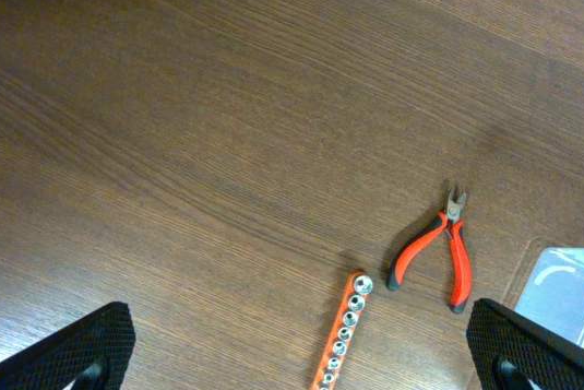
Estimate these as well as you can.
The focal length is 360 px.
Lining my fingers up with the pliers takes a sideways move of 0.129 metres right.
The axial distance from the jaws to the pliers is 0.205 metres.
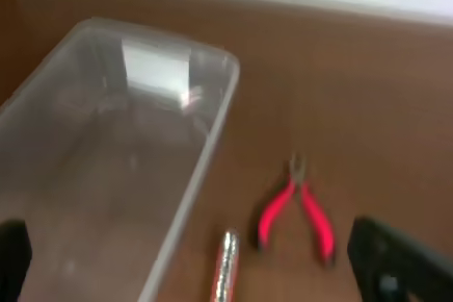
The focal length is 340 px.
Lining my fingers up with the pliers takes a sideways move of 0.110 metres right.
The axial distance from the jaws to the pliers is 0.217 metres.
